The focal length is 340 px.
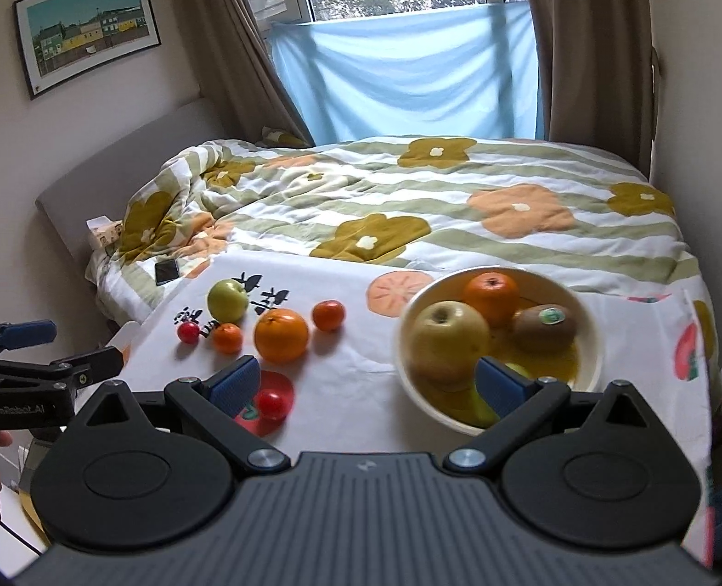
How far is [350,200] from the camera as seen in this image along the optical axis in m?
1.034

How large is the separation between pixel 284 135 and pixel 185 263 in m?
1.056

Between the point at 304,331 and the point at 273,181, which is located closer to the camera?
the point at 304,331

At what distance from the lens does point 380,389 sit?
1.039 ft

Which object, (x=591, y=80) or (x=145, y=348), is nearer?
(x=145, y=348)

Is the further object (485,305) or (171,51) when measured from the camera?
(171,51)

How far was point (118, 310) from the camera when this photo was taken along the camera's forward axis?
89.4 centimetres

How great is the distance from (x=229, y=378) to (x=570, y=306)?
1.054 feet

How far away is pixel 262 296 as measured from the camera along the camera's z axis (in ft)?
1.503

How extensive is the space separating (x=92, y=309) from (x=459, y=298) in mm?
1436

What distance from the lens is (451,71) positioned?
1.272m

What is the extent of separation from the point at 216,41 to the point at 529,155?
1631 mm

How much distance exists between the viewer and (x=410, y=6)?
44.18 inches

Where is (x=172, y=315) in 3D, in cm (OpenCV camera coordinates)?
(-28.8, 3.7, 46.6)

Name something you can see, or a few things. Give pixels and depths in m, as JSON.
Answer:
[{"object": "kiwi", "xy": [544, 323], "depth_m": 0.278}, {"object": "yellow apple", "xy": [450, 337], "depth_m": 0.269}, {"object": "cream bowl", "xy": [587, 349], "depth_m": 0.267}]

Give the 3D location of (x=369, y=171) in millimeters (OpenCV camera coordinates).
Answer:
(30, -433, 1168)

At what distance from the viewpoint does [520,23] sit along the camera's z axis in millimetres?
994

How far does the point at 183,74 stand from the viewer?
138.7 cm
